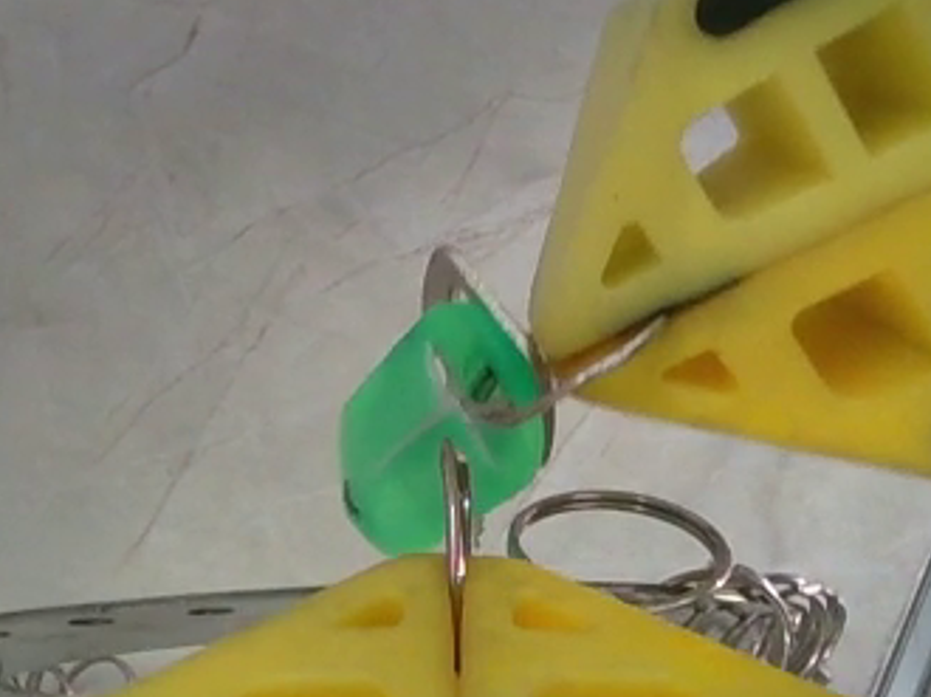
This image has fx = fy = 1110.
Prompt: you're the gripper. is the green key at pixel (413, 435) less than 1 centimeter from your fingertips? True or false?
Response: false

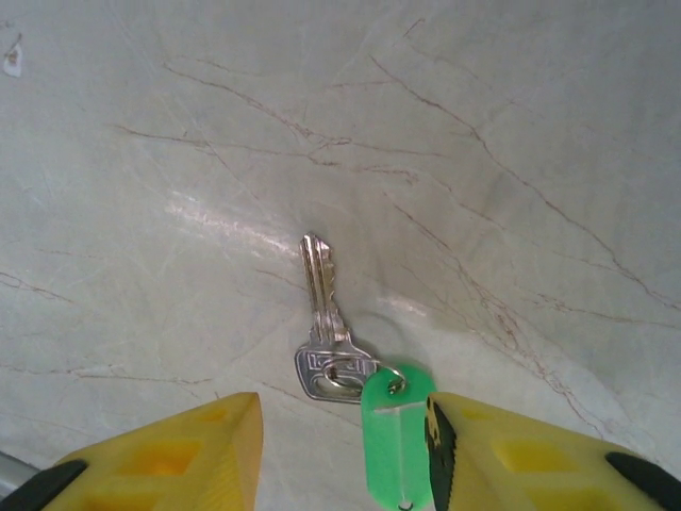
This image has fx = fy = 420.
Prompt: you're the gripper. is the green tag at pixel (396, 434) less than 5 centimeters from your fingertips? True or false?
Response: true

